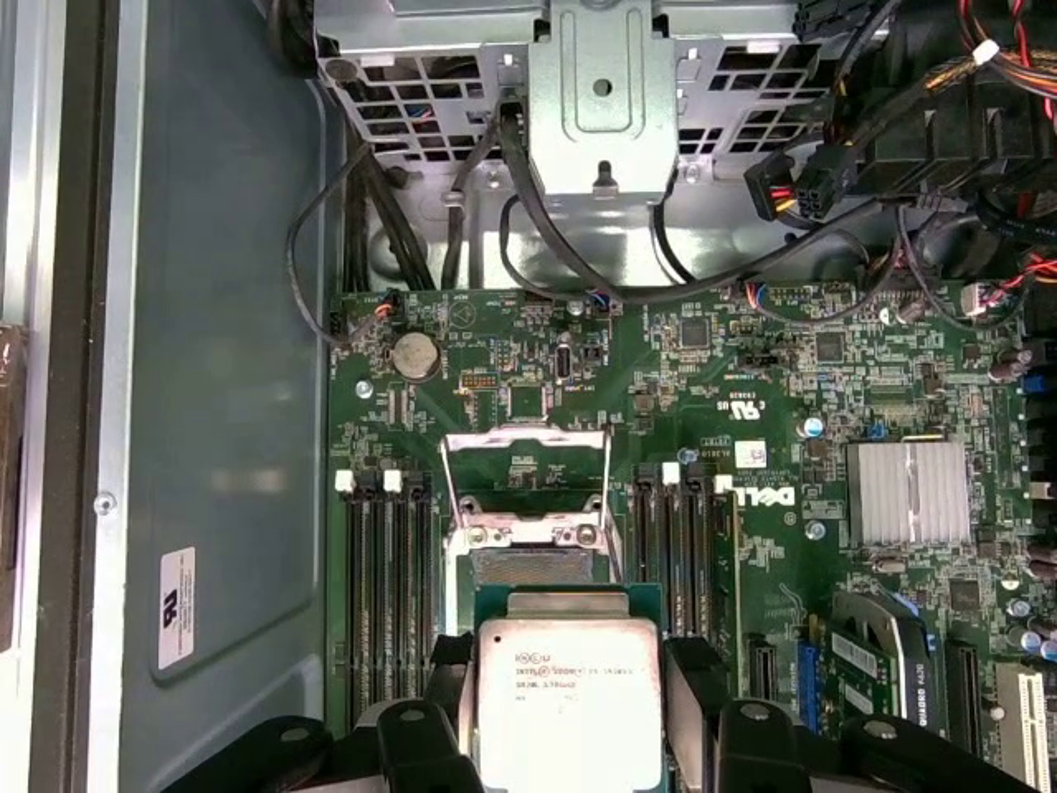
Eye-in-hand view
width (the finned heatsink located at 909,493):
4.6 cm
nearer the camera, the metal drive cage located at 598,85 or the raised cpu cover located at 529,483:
the metal drive cage
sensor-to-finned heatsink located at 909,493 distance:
26.7 cm
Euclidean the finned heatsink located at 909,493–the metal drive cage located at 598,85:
20.2 cm
